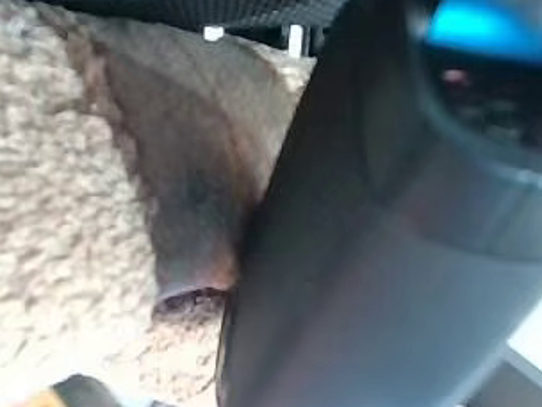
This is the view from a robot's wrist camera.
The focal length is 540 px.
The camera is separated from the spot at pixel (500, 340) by 2.8 inches.
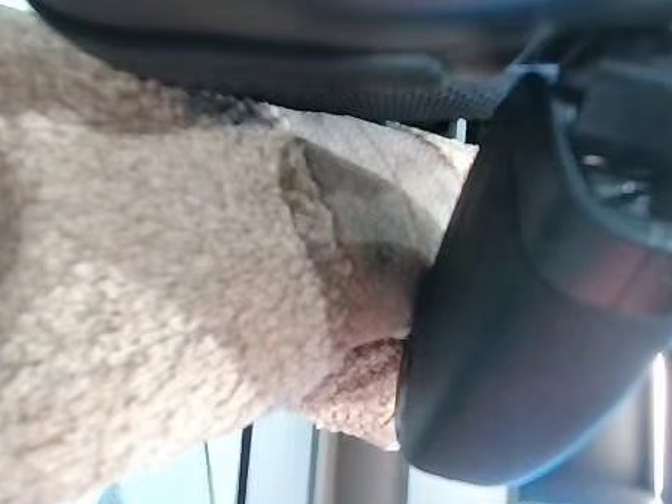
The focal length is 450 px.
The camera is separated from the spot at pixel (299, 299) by 3.2 inches.
